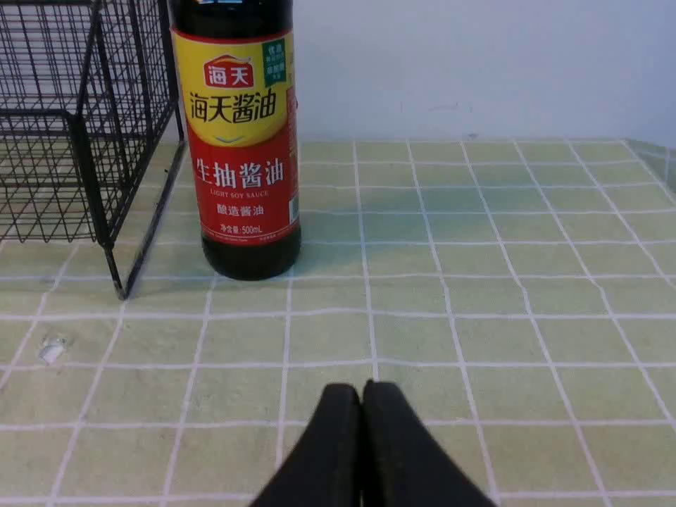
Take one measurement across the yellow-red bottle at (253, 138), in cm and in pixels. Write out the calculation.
Actual size: about 5.8 cm
Opposite edges: (189, 141), (296, 137)
Size in pixels = sqrt((296 - 189)^2 + (141 - 137)^2) = 107 px
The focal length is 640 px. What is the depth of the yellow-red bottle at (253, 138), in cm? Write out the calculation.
Distance = focal length * actual size / size in pixels = 640 * 5.8 / 107 = 34.7 cm
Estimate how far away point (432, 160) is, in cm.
54.8
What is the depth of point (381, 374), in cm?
33.6
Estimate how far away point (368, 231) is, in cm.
45.4
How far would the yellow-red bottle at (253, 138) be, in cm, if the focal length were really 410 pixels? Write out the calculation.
Distance = focal length * actual size / size in pixels = 410 * 5.8 / 107 = 22.2 cm
